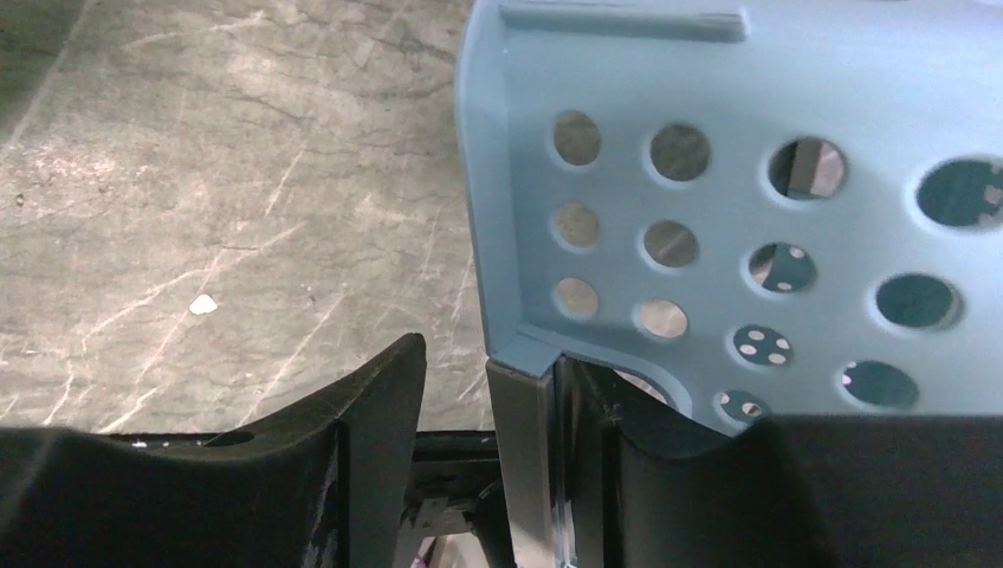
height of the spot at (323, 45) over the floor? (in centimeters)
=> Its height is 0.0 centimetres.
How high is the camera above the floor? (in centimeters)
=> It's 22.1 centimetres up.
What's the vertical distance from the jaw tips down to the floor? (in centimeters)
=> The tips are 11.0 centimetres up.
